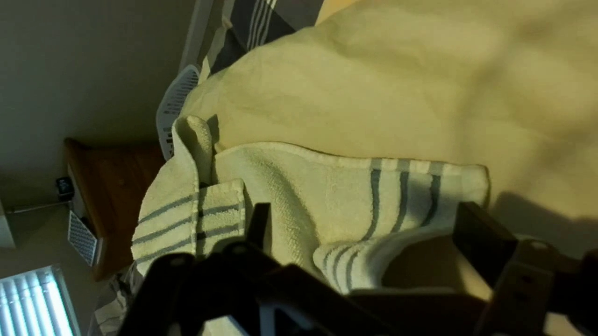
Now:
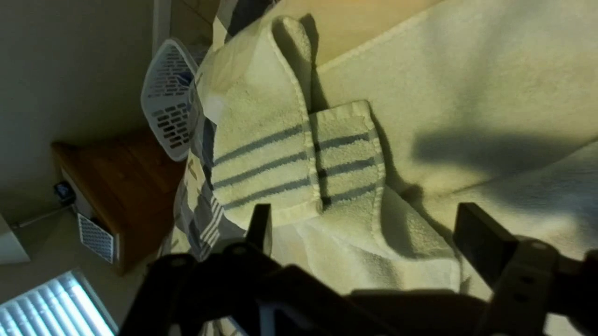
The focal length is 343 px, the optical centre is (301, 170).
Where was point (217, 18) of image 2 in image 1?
[205, 58]
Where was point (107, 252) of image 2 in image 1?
[88, 254]
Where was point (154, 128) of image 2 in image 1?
[162, 142]
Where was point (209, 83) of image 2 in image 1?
[182, 113]
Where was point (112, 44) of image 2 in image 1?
[142, 60]
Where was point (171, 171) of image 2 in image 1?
hidden
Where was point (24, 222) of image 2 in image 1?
[19, 209]
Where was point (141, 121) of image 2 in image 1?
[154, 134]
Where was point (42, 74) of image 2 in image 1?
[71, 77]
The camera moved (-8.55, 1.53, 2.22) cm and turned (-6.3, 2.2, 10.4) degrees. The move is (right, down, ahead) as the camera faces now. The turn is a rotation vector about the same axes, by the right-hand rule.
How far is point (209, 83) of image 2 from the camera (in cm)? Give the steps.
Match in image 1: (182, 113)
Lens distortion: small
Without the rotation = (182, 113) rotated by (6.3, -2.2, -10.4) degrees = (152, 97)
Shift in x = 152 - 209 = -57 px
Pixels from centre = 152 - 301 = -149 px
Depth = (focal length * move right - pixels from centre * move ahead) / shift = (343 * (-8.55) - (-149) * 2.22) / (-57) = (-2932.65 - (-330.78)) / (-57) = -2601.87 / (-57) = 45.6 cm
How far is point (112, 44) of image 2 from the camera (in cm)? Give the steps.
Match in image 1: (142, 60)
Lens distortion: small
Without the rotation = (142, 60) rotated by (6.3, -2.2, -10.4) degrees = (97, 48)
Shift in x = 97 - 112 = -15 px
Pixels from centre = 97 - 301 = -204 px
Depth = (focal length * move right - pixels from centre * move ahead) / shift = (343 * (-8.55) - (-204) * 2.22) / (-15) = (-2932.65 - (-452.88)) / (-15) = -2479.77 / (-15) = 165.3 cm
